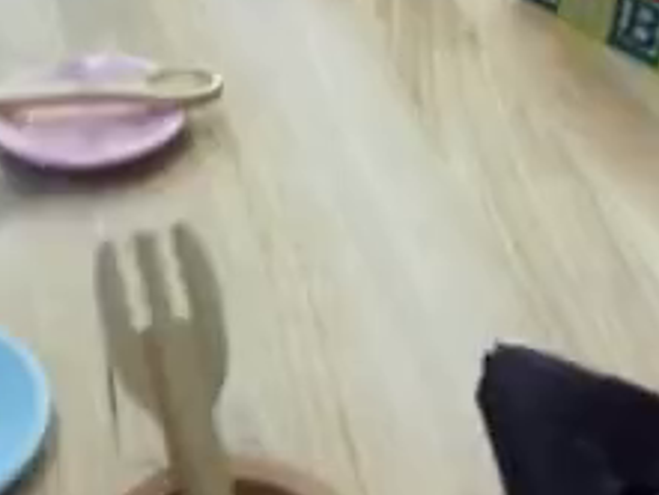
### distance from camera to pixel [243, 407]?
About 319 mm from the camera.

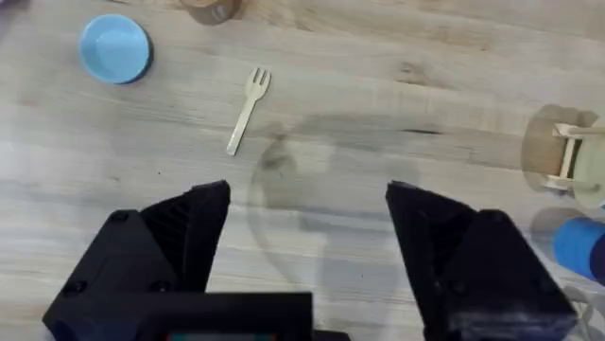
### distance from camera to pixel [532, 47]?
About 446 mm from the camera.

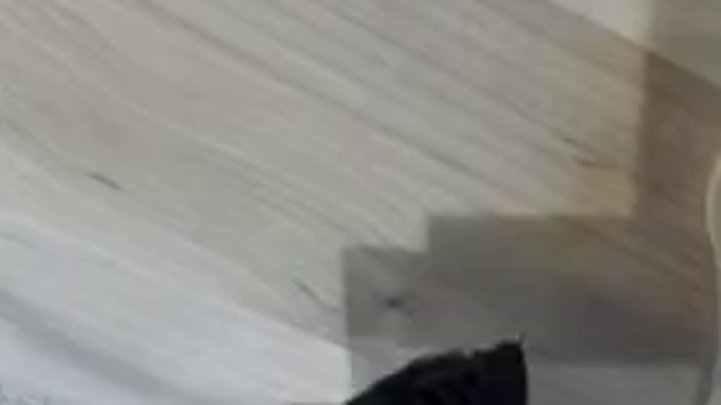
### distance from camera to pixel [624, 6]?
About 182 mm from the camera.

